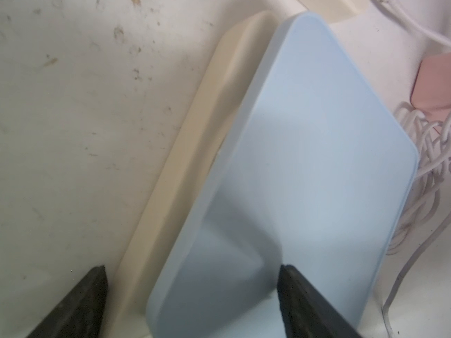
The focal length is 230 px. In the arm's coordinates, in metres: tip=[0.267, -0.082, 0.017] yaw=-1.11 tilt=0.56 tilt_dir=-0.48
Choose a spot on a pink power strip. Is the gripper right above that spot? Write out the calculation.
Pink power strip: pixel (443, 76)
Where the gripper would land: (194, 278)
Offset right in the picture ≈ 0.216 m
Offset up in the picture ≈ 0.086 m
Picture right, in the arm's axes = (cos(yaw), sin(yaw)) = (cos(-1.11), sin(-1.11)) = (0.445, -0.896)
Picture up, in the arm's axes = (-sin(yaw), cos(yaw)) = (0.896, 0.445)
Move = offset right · picture right + offset up · picture up = 0.216 · (0.445, -0.896) + 0.086 · (0.896, 0.445) = (0.173, -0.155) m
Goal = tip + move = (0.267, -0.082) + (0.173, -0.155) = (0.440, -0.237) m
Distance to move = √(0.173² + (-0.155)²) = 0.232 m
Lined up (within 0.02 m)? 0.232 ≥ 0.02, so no
